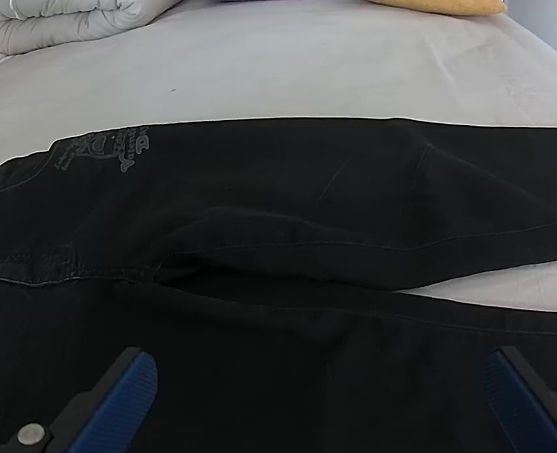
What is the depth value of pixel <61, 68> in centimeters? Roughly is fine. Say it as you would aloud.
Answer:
seventy-four centimetres
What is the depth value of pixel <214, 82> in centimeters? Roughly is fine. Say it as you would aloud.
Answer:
fifty-five centimetres
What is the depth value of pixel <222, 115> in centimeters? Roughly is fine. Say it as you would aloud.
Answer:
forty-eight centimetres
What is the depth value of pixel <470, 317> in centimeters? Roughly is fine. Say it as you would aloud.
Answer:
twenty-four centimetres
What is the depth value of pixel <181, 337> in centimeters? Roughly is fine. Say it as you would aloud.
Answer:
twenty-four centimetres
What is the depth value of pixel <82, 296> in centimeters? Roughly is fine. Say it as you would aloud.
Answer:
twenty-seven centimetres
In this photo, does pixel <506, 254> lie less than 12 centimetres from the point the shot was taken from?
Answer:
no
